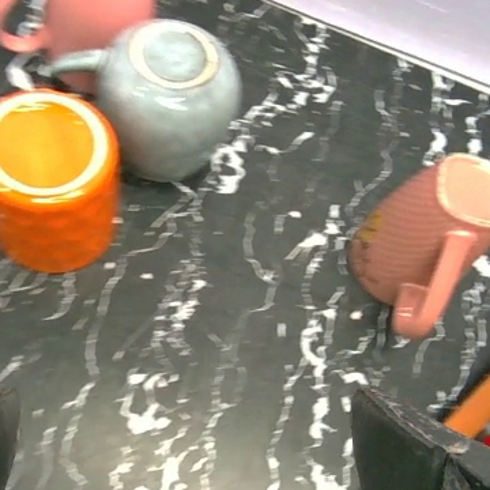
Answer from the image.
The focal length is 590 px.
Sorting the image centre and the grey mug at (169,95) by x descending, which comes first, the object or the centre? The centre.
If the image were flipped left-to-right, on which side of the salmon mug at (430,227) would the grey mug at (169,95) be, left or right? Right.
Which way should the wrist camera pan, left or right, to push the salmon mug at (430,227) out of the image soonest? Left.
